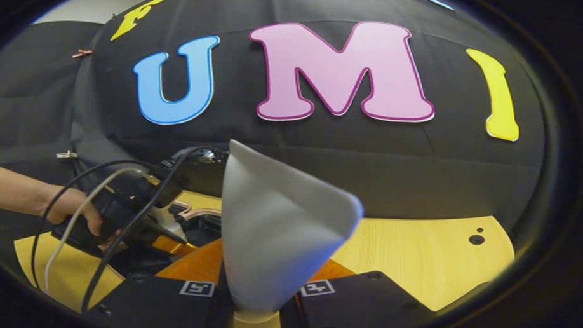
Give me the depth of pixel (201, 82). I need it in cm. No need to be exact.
45 centimeters
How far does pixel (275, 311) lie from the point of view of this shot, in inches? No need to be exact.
3 inches
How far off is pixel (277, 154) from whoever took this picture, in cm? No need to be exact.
46 centimeters
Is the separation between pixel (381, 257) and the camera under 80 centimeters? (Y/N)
Y
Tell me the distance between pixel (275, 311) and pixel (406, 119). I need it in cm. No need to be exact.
42 centimeters
